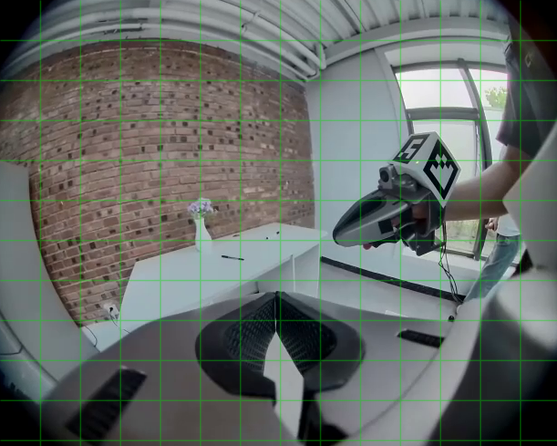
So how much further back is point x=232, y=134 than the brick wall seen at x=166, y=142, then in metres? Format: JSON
{"value_m": 0.316}
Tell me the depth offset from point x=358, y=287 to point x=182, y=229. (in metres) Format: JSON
{"value_m": -0.490}
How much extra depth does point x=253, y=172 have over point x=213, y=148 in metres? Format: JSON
{"value_m": 0.277}
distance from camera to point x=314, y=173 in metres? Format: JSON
{"value_m": 1.834}
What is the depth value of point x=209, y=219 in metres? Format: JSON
{"value_m": 1.010}
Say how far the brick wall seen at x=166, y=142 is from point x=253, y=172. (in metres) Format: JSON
{"value_m": 0.753}
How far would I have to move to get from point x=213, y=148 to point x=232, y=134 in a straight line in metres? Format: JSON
{"value_m": 0.221}
